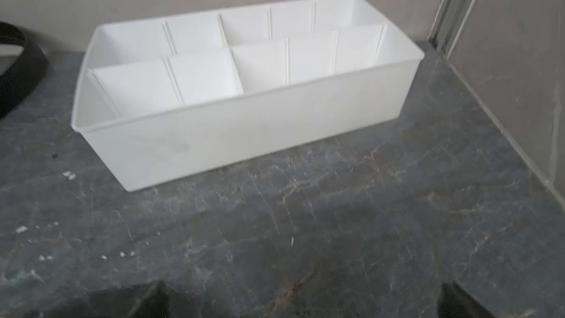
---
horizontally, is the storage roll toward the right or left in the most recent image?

Left

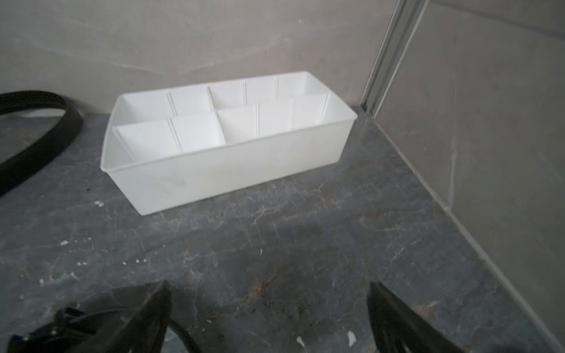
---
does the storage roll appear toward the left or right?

Left

